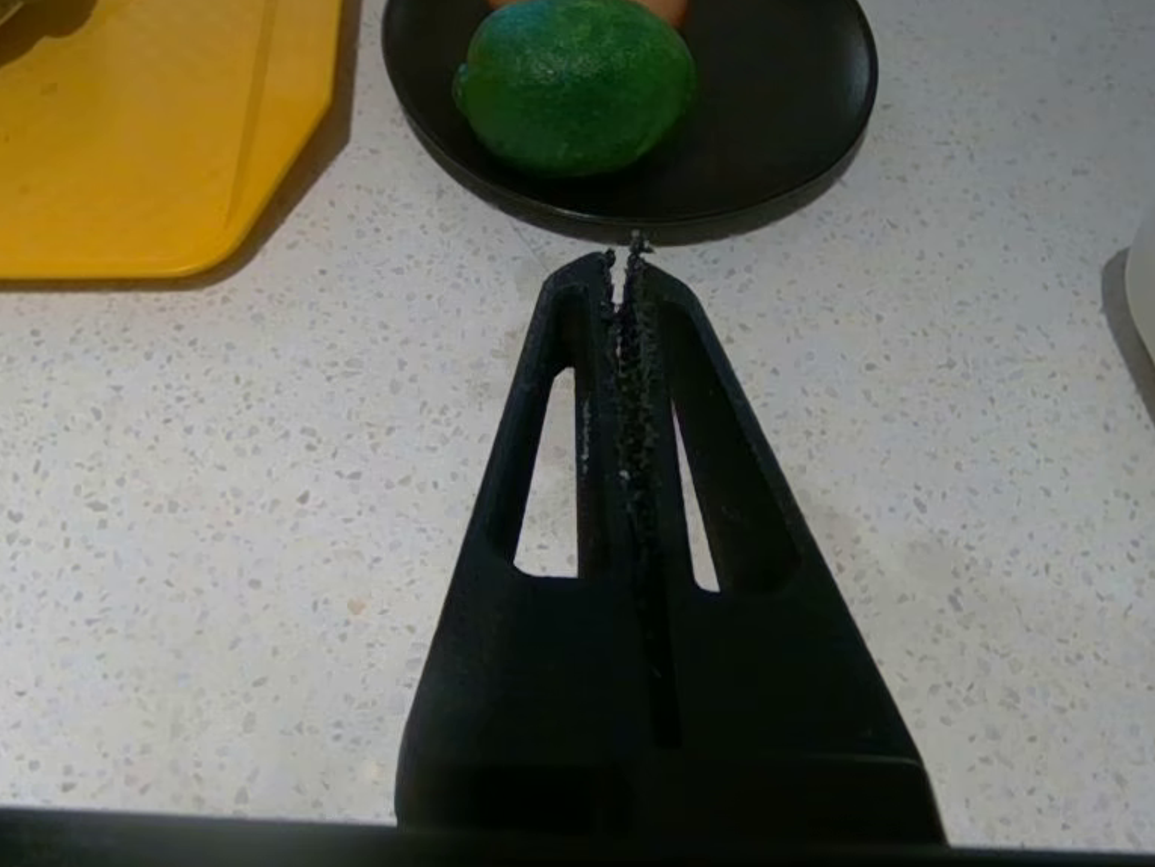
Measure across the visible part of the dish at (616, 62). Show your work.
Real size ≈ 19.8 cm
Edges: (383, 56), (878, 69)
Size in pixels = √((878 − 383)² + (69 − 56)²) = 495 px
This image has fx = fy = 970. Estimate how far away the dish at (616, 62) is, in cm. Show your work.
Distance from the camera = focal length × real size / size in pixels = 970 × 19.8 / 495 = 38.8 cm
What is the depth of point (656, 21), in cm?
33.2
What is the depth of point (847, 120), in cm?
37.7
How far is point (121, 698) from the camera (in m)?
0.269
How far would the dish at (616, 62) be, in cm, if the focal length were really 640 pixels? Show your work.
Distance from the camera = focal length × real size / size in pixels = 640 × 19.8 / 495 = 25.6 cm
